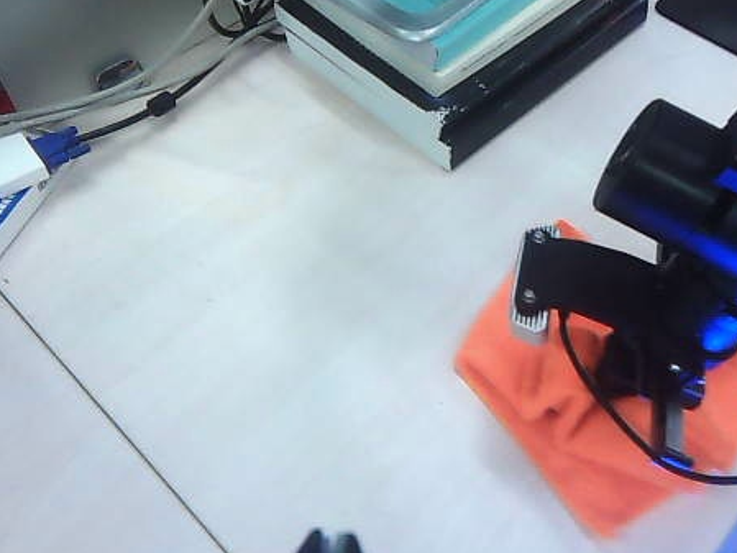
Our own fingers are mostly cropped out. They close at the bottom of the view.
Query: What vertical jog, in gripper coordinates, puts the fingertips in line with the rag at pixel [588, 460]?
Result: Down: 27.4 cm
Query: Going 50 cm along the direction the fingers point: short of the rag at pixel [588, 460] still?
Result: No
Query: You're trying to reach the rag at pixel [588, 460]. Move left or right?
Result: Right
